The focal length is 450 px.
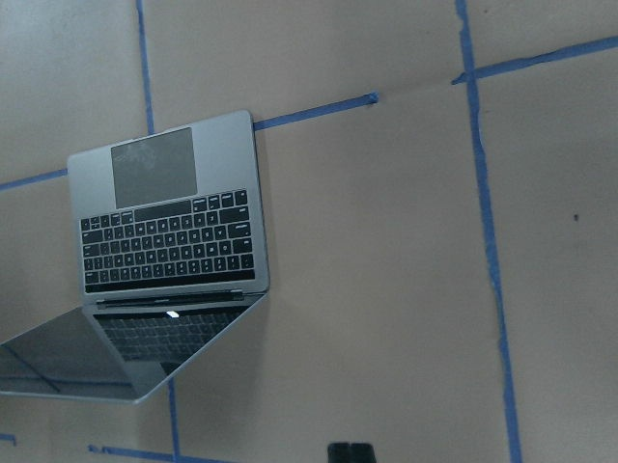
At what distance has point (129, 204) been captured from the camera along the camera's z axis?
1.931ft

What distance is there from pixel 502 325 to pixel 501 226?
0.300 ft

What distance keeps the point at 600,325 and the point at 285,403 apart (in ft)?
1.05

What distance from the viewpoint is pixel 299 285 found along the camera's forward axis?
19.47 inches

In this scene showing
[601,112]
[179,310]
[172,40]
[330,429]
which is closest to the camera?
[601,112]

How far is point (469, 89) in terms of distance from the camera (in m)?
0.42

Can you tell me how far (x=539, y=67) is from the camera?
15.75 inches

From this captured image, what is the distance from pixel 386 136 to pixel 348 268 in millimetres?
143

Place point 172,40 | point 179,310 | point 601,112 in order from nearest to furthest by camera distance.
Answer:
point 601,112
point 179,310
point 172,40

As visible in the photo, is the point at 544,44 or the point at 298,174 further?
the point at 298,174

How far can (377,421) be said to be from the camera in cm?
45.7

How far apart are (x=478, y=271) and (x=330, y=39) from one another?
0.29 meters

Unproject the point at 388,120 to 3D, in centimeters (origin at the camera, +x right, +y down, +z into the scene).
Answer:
(8.0, -11.2, 45.6)

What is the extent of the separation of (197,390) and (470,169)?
1.335 feet

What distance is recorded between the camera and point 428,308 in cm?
43.7

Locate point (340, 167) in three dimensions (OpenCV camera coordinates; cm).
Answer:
(3.2, -6.7, 47.6)

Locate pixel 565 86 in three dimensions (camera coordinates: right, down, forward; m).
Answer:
(0.224, -0.126, 0.391)

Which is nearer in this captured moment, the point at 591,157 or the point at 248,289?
the point at 591,157

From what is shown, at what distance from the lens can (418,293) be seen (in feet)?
1.45

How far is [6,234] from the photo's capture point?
0.71 meters

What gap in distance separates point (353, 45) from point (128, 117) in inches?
12.65

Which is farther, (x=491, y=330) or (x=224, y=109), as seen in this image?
(x=224, y=109)

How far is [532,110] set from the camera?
402 mm
